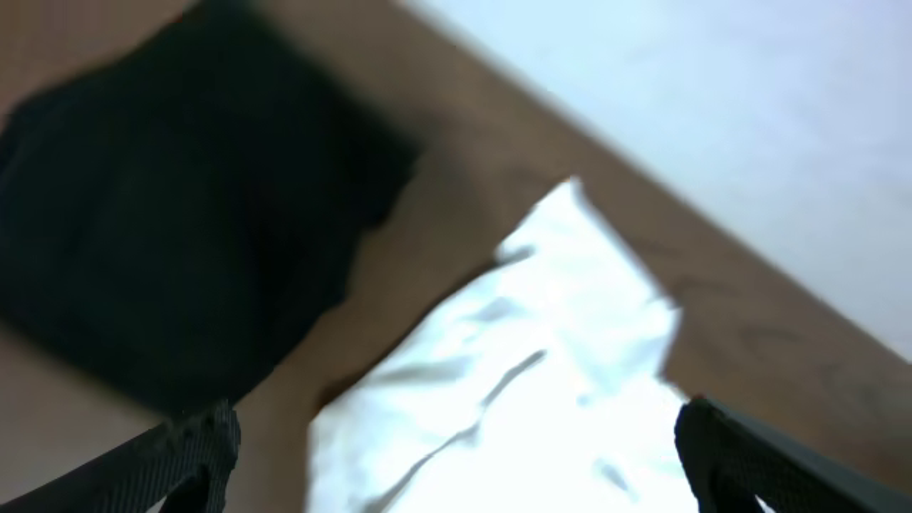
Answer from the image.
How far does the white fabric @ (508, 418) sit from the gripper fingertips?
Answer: 263 mm
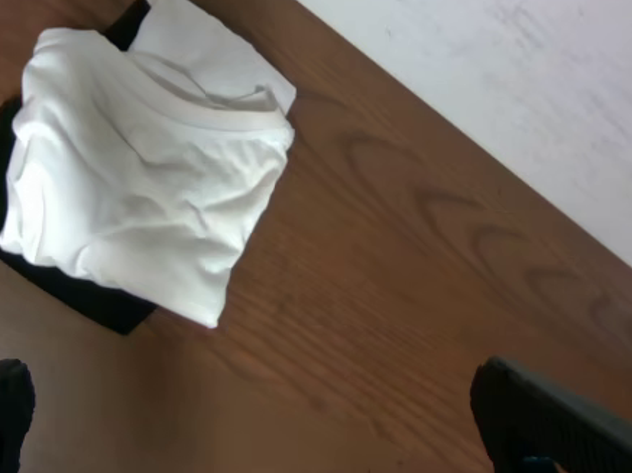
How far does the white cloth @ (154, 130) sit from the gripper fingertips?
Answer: 259 mm
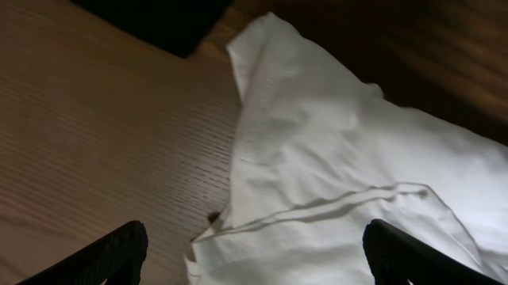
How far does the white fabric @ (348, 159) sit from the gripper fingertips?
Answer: 90 mm
